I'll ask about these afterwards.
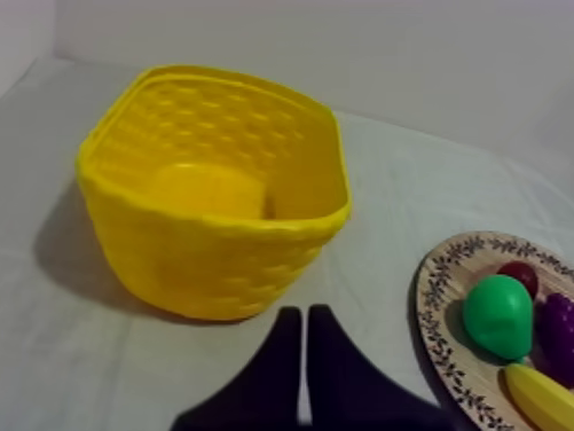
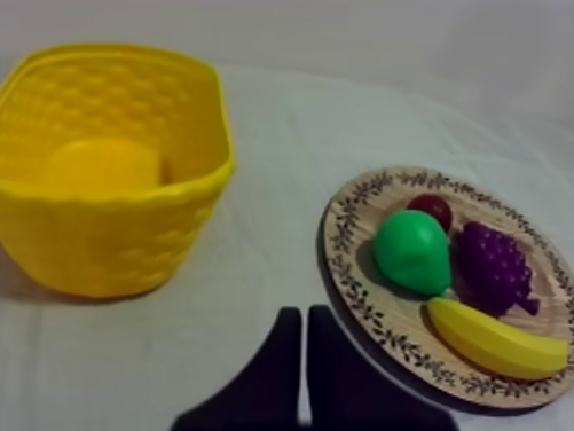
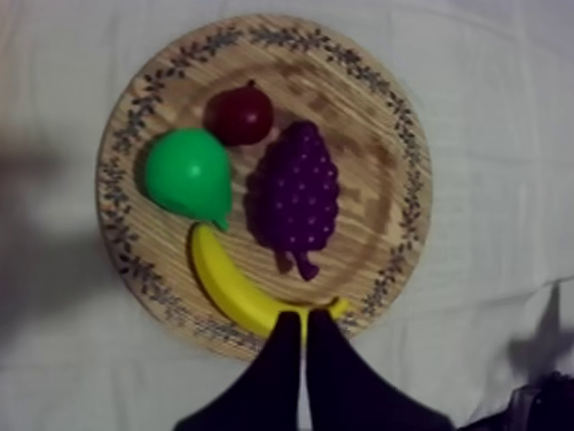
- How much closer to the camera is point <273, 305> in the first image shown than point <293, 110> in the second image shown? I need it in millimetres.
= 242
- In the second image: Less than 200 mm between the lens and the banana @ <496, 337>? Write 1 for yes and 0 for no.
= 0
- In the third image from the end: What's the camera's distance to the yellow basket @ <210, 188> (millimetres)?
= 456
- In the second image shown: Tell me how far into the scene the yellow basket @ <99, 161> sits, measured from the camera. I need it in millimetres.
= 421
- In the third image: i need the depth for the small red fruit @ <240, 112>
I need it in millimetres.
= 354
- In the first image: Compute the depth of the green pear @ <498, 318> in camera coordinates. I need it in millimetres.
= 341
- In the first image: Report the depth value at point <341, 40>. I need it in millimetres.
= 634
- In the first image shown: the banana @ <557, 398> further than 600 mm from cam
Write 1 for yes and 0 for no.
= 0
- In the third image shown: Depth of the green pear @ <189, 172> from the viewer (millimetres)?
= 323
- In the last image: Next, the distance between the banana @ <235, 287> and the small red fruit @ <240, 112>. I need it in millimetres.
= 141
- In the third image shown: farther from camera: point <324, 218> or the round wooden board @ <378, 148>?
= round wooden board @ <378, 148>
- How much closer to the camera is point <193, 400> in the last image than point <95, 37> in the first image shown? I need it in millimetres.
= 235
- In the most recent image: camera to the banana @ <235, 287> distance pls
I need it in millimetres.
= 354
